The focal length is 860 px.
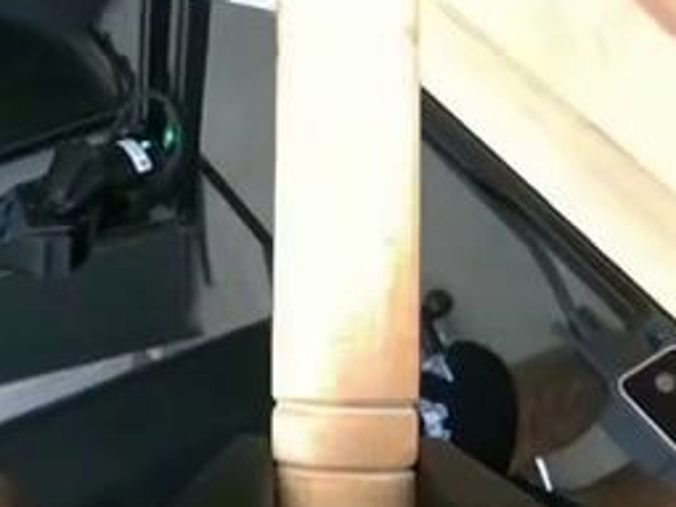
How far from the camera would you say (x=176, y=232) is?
2920 millimetres

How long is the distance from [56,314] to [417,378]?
2.875 meters

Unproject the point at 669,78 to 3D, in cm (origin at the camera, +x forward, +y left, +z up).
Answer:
(36.7, -13.4, 7.0)

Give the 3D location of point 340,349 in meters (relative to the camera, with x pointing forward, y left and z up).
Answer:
(0.095, 0.000, -0.011)

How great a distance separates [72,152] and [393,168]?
65.9 cm

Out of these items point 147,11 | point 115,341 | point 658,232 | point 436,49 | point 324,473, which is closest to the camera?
point 324,473

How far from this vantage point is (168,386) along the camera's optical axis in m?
2.398

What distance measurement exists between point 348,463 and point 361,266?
0.071 ft

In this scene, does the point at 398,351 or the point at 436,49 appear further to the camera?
the point at 436,49

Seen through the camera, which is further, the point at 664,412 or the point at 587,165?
the point at 587,165

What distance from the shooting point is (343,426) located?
0.094 metres

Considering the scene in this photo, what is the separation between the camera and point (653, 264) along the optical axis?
40.3 cm

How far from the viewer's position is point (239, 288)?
111.39 inches

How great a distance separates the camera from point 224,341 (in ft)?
8.511

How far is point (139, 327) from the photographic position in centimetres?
300.6

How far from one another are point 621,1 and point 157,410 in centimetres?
211.6

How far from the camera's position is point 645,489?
3.534 feet

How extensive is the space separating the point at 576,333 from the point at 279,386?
33.5cm

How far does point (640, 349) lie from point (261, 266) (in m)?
2.274

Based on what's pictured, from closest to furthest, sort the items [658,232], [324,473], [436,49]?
[324,473] → [658,232] → [436,49]

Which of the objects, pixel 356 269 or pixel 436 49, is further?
pixel 436 49

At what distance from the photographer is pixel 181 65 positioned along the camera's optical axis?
0.681 metres

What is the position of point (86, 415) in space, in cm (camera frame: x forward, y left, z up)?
(227.0, 68.8, -44.1)
